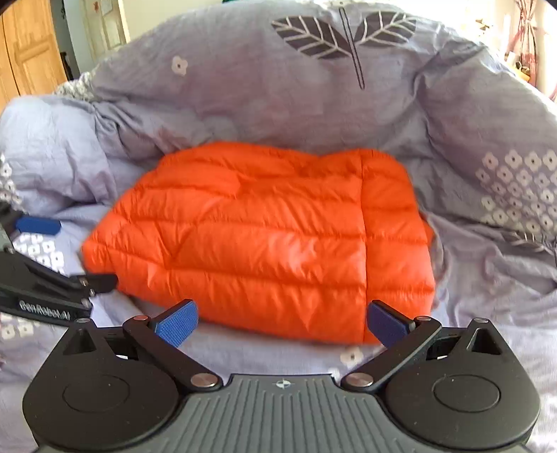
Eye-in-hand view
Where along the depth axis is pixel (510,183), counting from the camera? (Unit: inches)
9.5 in
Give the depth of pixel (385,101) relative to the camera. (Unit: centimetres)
31.8 cm
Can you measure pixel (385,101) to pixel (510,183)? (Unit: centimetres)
20.3 cm
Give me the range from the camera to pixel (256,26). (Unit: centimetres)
28.1 cm
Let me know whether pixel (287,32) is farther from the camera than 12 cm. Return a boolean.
True
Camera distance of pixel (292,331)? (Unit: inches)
8.5 in
